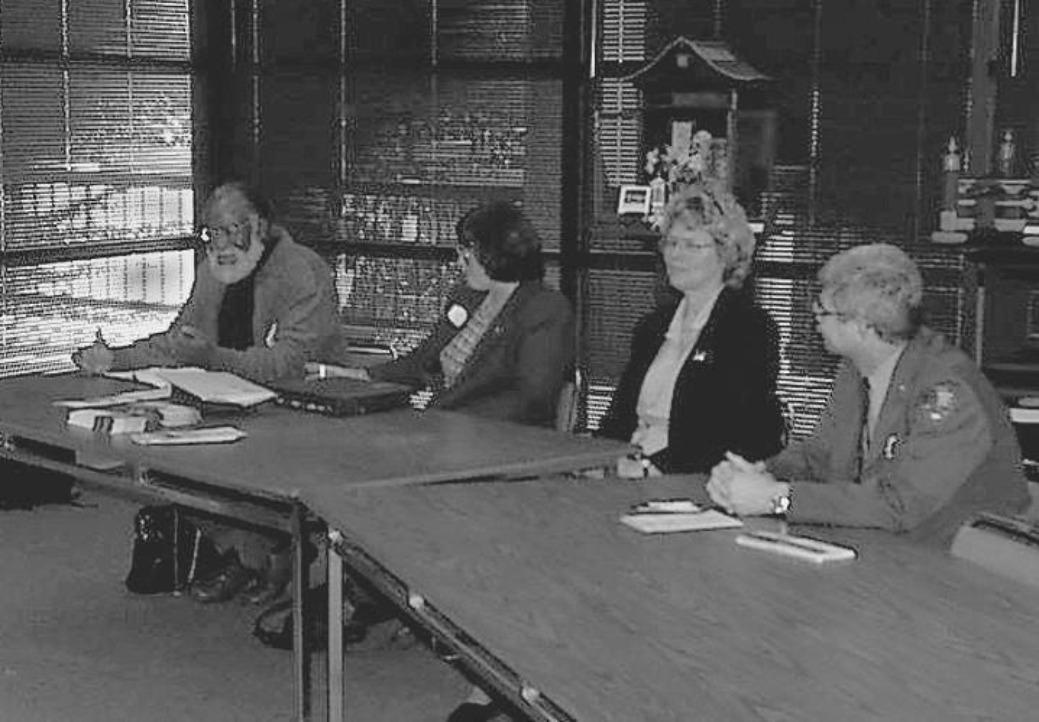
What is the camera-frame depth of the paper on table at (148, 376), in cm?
485.5
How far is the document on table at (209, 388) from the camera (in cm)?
446.5
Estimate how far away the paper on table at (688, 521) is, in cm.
312.9
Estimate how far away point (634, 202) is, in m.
6.082
